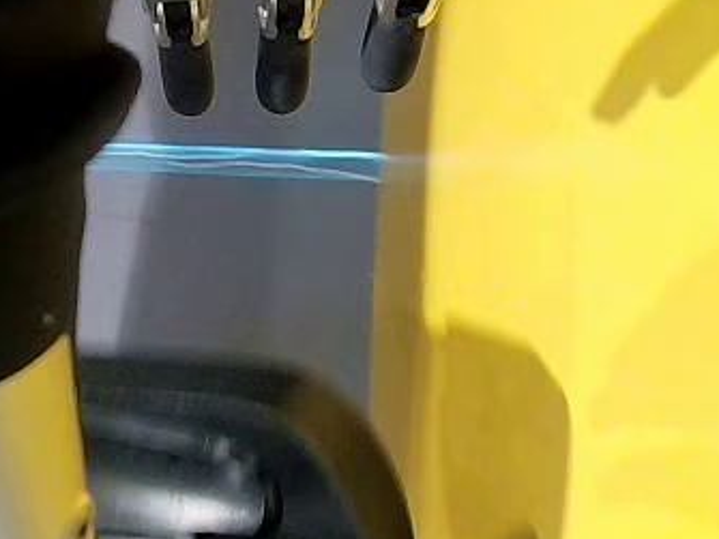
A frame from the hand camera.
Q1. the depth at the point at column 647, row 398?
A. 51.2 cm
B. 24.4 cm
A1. B.

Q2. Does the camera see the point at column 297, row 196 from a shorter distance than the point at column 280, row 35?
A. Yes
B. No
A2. B.

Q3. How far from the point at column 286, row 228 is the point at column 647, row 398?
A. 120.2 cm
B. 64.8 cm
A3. B.

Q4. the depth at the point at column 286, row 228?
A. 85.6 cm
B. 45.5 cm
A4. A.

